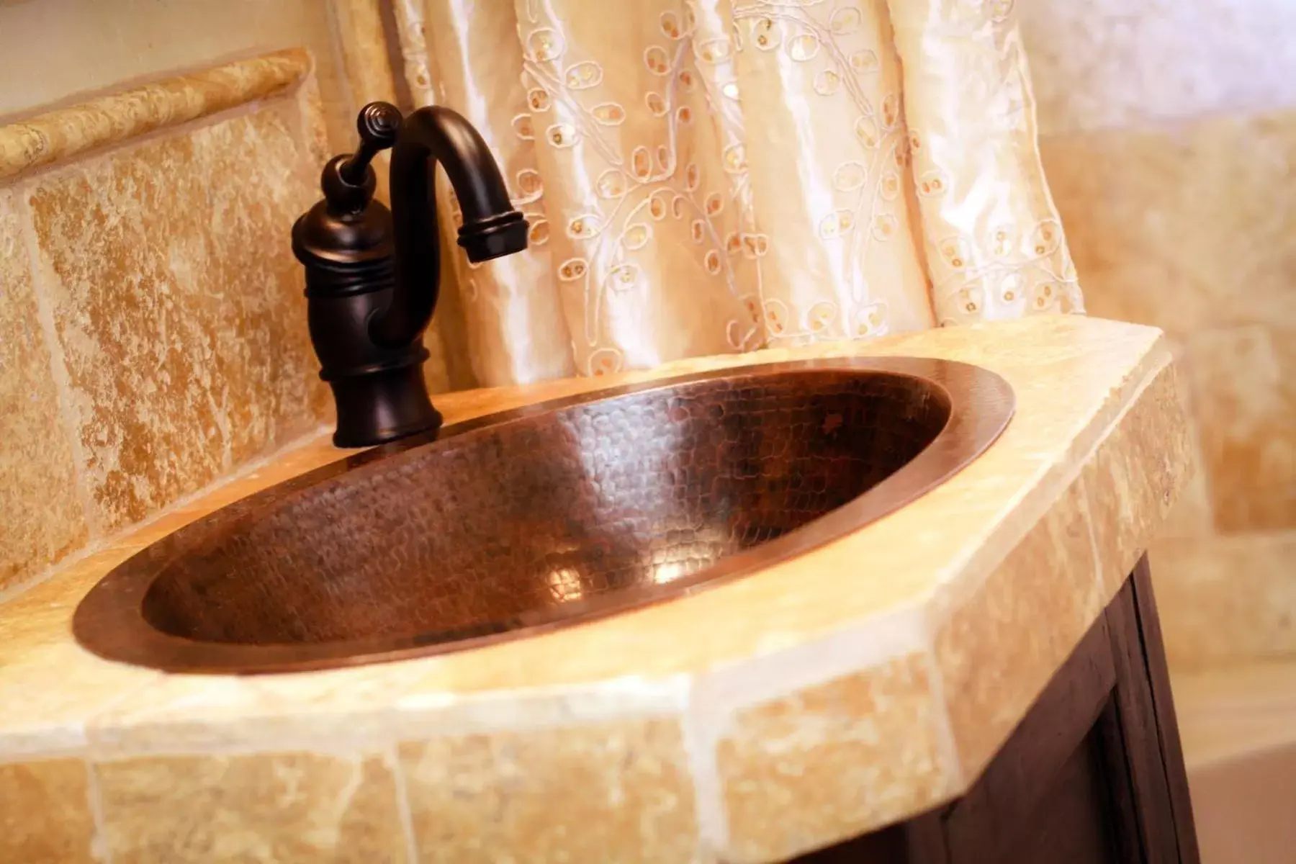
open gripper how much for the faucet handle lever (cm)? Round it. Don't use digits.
Two centimetres

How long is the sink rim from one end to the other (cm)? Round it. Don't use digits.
Forty-four centimetres

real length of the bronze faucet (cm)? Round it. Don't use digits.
Twenty centimetres

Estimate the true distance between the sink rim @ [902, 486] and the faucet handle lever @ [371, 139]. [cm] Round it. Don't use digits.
Thirty-nine centimetres

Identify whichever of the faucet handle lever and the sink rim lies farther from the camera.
The faucet handle lever

